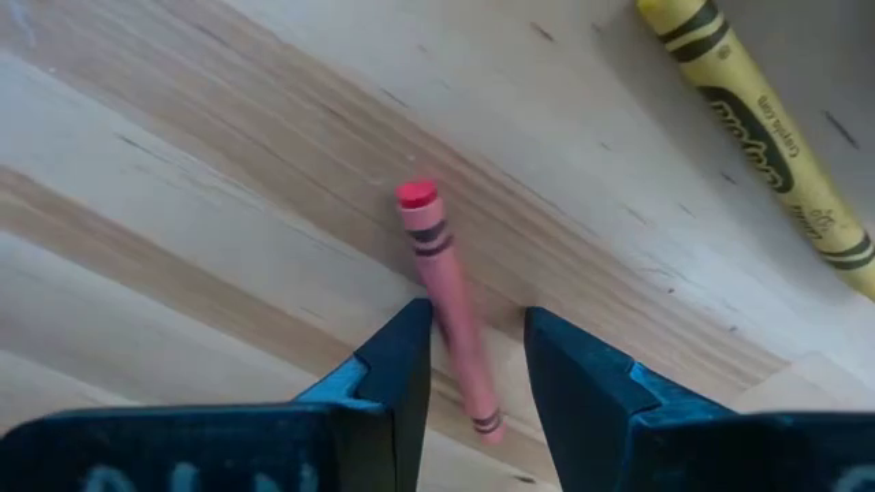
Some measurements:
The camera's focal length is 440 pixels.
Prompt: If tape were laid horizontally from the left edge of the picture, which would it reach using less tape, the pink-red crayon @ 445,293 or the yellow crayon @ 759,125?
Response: the pink-red crayon

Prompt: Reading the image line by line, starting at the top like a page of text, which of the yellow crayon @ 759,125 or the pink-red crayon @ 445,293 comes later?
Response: the pink-red crayon

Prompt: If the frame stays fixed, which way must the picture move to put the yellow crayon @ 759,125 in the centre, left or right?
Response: left

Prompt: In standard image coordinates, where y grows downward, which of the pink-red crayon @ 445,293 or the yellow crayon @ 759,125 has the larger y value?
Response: the pink-red crayon

